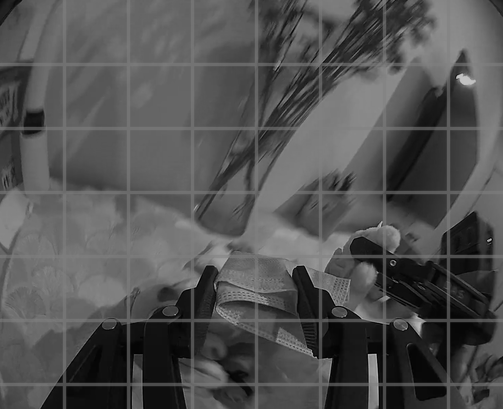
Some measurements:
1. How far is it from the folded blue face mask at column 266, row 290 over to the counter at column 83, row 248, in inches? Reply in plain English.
They're about 8.8 inches apart.
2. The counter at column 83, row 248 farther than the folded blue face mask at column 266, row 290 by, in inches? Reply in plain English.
Roughly 3.3 inches.
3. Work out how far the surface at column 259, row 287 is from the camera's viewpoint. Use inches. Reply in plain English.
Close to 4.2 inches.
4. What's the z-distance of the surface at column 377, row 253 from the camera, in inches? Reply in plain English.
The surface at column 377, row 253 sits about 5.6 inches away.
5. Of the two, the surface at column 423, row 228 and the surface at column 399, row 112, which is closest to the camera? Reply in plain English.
The surface at column 399, row 112 is closest.
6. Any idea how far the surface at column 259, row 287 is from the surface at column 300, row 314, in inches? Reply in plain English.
Just about 1.1 inches.
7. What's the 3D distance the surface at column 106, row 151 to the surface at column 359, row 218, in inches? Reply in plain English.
I'd say 28.7 inches.
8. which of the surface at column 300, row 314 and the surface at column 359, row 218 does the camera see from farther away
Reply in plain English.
The surface at column 359, row 218 is further away.
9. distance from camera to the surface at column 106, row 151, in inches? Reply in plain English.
Around 10.6 inches.
